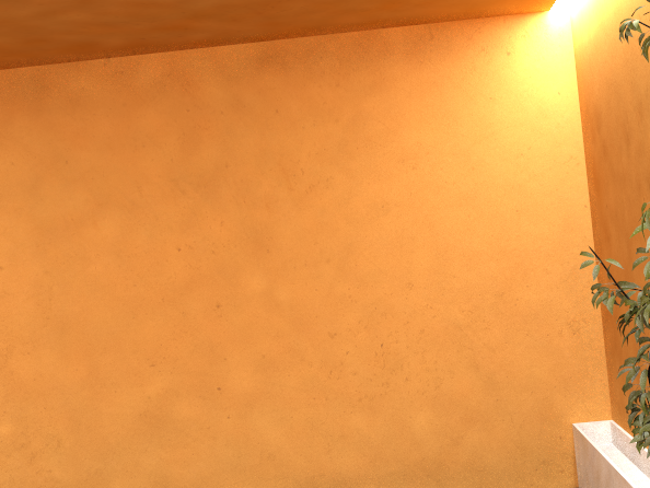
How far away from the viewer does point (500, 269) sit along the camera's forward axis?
6086 millimetres

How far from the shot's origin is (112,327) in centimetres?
627

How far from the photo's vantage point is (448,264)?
6109 millimetres

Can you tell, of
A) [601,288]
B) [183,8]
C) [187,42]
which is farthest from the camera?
[187,42]

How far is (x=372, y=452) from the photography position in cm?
615

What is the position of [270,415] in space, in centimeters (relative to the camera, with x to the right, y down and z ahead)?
(-34, 109, 620)

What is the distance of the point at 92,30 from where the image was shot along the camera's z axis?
5.50 metres

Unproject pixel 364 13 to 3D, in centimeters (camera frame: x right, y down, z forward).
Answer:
(24, -136, 569)

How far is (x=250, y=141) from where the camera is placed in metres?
6.21

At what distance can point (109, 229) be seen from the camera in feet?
20.6

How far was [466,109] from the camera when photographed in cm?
610

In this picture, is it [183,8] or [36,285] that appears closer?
[183,8]

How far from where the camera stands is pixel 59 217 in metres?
6.30

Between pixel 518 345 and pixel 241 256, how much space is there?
6.03ft

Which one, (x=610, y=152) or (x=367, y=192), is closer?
(x=610, y=152)

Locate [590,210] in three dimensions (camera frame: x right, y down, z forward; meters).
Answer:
(1.67, -0.21, 6.04)

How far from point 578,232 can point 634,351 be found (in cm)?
104

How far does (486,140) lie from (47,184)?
2.82m

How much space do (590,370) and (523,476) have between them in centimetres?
79

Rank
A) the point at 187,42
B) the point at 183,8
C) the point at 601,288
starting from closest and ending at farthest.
the point at 601,288 < the point at 183,8 < the point at 187,42

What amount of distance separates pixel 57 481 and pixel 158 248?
5.33 feet

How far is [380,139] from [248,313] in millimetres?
1386
